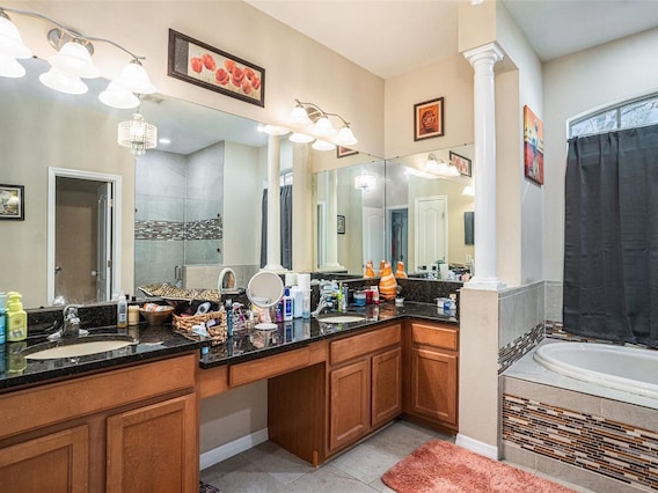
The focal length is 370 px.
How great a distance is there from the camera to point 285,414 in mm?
2425

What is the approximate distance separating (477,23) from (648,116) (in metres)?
1.63

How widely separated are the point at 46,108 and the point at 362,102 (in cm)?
237

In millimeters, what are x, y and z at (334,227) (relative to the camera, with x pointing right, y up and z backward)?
(48, 167, -3228)

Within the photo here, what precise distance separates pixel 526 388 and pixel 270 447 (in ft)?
5.51

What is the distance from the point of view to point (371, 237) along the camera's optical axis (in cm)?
349

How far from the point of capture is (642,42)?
2.78 m

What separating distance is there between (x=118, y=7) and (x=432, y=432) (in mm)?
3216

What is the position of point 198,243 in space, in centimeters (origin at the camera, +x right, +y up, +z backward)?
(-79, 2, -226)

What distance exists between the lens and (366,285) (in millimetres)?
3337

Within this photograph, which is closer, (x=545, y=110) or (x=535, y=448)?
(x=535, y=448)

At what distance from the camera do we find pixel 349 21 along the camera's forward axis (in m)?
2.67

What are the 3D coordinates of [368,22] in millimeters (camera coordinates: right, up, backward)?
(293, 1629, -2687)

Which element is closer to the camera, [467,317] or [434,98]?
[467,317]

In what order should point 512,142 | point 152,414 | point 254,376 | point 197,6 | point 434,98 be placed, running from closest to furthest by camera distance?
point 152,414
point 254,376
point 197,6
point 512,142
point 434,98

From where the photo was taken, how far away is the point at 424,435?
8.58 feet

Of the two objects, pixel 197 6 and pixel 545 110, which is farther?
pixel 545 110

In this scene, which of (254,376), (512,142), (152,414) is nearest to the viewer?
(152,414)

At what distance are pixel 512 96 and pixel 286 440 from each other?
288cm

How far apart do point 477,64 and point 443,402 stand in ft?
7.67

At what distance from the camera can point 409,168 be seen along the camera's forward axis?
136 inches

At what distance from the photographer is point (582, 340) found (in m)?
3.01

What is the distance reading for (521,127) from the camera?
266 cm
